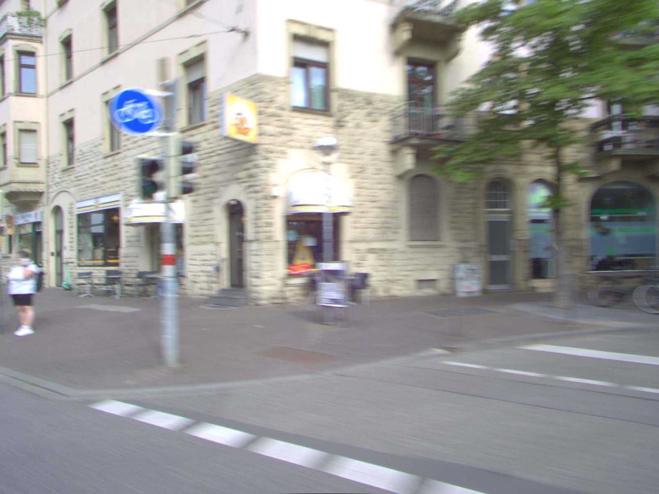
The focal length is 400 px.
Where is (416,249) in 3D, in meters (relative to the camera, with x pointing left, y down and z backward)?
(-2.65, 0.08, -12.36)

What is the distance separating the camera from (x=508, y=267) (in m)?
13.7

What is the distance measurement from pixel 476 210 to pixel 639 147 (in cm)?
627

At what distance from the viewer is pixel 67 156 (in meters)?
17.9

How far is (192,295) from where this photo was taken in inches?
484

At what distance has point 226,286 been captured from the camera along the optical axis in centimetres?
1151

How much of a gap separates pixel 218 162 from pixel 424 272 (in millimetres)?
6903

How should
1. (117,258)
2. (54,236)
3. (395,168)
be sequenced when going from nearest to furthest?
(395,168) < (117,258) < (54,236)

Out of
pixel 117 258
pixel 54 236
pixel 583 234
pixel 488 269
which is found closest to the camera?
pixel 488 269

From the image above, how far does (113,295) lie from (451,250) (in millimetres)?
11192

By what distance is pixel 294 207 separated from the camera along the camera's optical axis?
1033 centimetres

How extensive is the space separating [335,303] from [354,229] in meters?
3.97

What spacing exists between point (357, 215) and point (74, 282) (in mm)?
12999

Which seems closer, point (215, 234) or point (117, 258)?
point (215, 234)

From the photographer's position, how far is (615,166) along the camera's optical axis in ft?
44.2

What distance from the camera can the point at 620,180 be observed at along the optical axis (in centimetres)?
1428

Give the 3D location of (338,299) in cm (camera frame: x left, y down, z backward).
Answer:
(-18, 102, -810)

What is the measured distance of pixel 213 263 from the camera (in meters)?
11.7

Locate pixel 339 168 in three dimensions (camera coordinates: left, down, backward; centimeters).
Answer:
(-29, -214, -1154)

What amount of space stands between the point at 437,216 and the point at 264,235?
5.69 m

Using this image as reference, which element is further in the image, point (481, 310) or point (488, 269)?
point (488, 269)

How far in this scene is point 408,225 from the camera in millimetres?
12444
